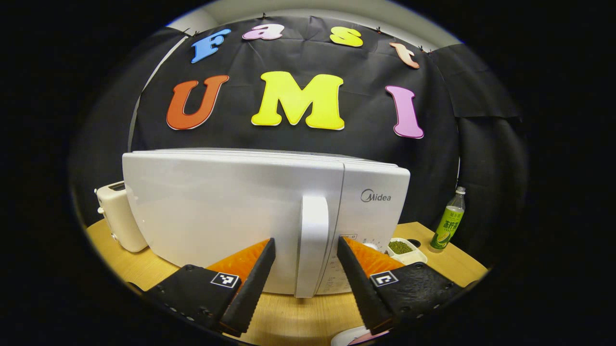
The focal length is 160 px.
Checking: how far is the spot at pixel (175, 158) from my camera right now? 4.7 inches
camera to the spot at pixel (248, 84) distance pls 19.4 inches
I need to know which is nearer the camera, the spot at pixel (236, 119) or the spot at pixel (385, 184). the spot at pixel (385, 184)
